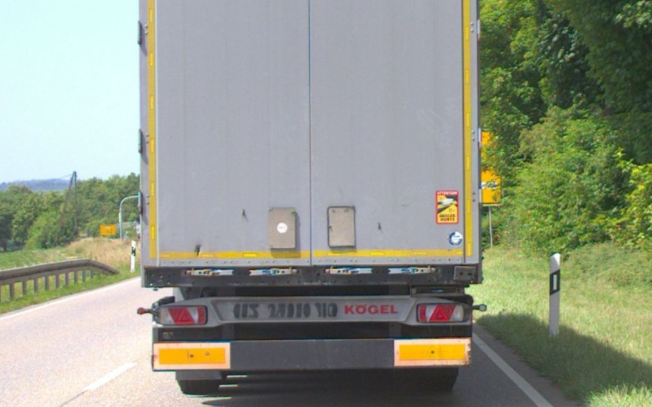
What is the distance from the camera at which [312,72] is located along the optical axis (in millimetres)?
16982

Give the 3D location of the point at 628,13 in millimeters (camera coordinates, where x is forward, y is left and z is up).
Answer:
(51744, -6622, 4139)

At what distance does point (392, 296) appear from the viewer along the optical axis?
20.6 metres

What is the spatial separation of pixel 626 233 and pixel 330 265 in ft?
138

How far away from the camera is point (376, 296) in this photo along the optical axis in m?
20.5

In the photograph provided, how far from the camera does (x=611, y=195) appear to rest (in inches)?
2275

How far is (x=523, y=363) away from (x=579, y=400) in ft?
15.3

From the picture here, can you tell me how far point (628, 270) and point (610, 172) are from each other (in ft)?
32.8

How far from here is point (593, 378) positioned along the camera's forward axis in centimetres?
2035

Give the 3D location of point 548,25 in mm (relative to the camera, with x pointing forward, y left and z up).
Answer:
(72079, -6801, 5380)

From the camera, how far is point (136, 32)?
17.0 metres

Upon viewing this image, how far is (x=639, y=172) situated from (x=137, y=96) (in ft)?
140

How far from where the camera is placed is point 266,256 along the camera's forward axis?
55.6ft

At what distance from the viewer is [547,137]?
249 ft

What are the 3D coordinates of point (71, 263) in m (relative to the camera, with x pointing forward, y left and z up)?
(56.51, 6.06, -1.43)

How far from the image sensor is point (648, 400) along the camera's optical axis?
690 inches
